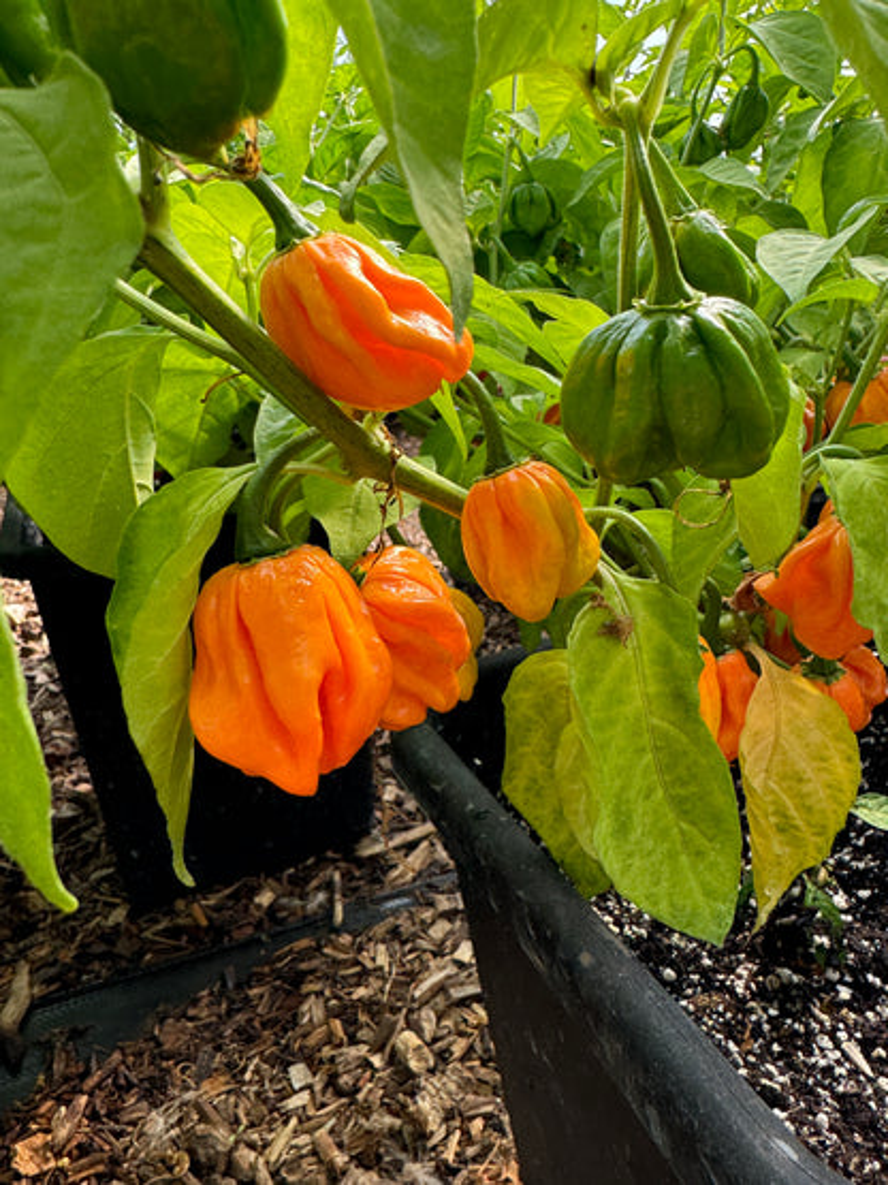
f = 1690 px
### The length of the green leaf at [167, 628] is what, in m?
approx. 0.088 m

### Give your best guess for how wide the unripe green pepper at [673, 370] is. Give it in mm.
approx. 47 mm

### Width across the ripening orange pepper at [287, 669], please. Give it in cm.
approx. 4.4 cm

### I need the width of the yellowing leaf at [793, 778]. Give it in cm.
approx. 3.2 cm

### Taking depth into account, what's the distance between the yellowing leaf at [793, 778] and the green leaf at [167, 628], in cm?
approx. 18.7 cm

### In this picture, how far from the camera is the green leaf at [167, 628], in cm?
approx. 37.5 cm

